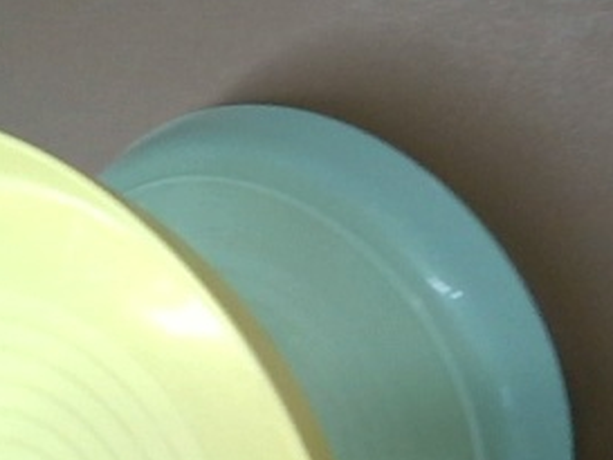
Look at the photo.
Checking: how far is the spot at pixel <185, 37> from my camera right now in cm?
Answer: about 25.4 centimeters
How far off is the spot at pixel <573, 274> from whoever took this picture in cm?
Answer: about 20.5 centimeters
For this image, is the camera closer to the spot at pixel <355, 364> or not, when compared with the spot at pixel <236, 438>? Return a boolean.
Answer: false
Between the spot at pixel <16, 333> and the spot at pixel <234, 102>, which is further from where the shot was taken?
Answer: the spot at pixel <234, 102>
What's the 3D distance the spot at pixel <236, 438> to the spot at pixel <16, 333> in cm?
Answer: about 5.7 centimeters
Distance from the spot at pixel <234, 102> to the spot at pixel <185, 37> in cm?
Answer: about 2.4 centimeters
